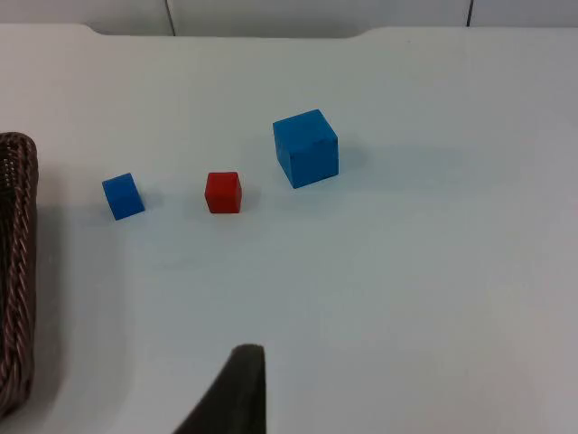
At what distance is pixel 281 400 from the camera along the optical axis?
404 millimetres

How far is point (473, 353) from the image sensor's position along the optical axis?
416 mm

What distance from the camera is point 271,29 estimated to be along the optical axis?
0.759 metres

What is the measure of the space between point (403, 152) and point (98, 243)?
12.36 inches

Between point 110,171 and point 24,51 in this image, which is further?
point 24,51

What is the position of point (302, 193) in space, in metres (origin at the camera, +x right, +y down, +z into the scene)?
(0.015, -0.039, 0.541)

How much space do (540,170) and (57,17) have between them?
2.208 feet

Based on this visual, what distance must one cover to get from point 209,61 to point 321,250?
0.343 metres

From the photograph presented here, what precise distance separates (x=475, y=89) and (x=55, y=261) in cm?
47.8

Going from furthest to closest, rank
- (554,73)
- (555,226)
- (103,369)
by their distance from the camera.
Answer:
(554,73) > (555,226) > (103,369)

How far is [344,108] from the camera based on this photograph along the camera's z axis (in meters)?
0.623

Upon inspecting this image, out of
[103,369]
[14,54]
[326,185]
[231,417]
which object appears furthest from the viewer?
[14,54]

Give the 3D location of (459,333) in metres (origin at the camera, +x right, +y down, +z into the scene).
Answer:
(0.132, 0.078, 0.428)

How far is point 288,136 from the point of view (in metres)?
0.522

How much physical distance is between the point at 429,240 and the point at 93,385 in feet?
0.991

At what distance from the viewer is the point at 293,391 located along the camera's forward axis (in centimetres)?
40.8

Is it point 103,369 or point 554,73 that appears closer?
point 103,369

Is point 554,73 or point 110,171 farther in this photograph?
point 554,73

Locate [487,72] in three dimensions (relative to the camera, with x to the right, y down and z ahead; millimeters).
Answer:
(231, -185, 643)

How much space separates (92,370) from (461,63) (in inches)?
20.64

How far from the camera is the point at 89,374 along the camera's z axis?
43.1 cm

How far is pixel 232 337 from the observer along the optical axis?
0.442m

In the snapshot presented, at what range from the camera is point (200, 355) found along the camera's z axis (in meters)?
0.433
